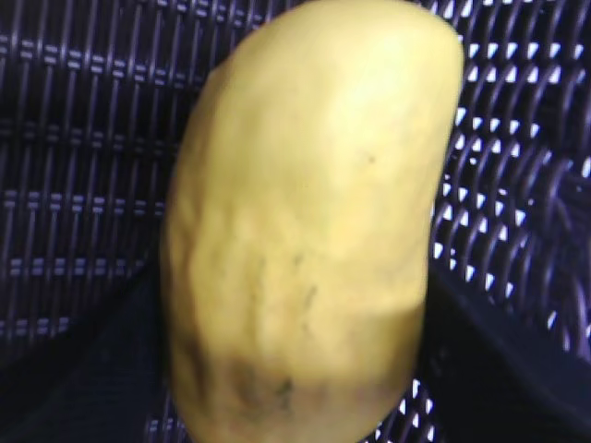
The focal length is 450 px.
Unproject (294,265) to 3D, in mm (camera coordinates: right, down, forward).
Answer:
(-1, 11, 82)

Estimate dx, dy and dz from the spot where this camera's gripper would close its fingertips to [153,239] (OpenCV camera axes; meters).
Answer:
(-0.048, -0.014, 0.034)

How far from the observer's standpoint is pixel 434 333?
0.103 meters

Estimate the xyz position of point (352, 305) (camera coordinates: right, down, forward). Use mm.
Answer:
(10, 19, 87)

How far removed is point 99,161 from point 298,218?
0.292 ft

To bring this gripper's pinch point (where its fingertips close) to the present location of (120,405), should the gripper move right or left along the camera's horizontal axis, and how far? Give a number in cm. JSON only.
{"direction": "left", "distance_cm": 3.3}

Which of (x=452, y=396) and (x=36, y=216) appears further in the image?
(x=36, y=216)

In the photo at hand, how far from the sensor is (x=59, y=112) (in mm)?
134

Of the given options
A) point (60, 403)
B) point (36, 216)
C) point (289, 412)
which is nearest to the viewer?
point (60, 403)

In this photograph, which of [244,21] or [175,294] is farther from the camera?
[244,21]

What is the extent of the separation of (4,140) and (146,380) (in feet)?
0.268

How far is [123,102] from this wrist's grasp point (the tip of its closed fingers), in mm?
79

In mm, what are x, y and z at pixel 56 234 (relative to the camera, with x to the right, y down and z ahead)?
(-76, 9, 143)

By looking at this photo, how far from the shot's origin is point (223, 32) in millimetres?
145

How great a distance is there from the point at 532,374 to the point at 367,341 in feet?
0.099

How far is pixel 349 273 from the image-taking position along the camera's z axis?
0.277 ft

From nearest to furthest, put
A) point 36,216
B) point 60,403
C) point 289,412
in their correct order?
point 60,403 → point 289,412 → point 36,216

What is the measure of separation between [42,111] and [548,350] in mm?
139

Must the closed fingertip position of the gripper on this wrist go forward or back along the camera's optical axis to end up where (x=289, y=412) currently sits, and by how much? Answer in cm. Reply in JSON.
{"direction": "back", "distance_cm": 3.0}

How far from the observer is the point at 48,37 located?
12.8 centimetres

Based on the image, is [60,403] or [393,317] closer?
[60,403]

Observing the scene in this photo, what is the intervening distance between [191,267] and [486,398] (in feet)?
0.190

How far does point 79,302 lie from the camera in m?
0.152

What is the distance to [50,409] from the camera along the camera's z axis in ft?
0.207

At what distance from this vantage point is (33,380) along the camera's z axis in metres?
0.070

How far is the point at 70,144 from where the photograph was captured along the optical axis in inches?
5.43
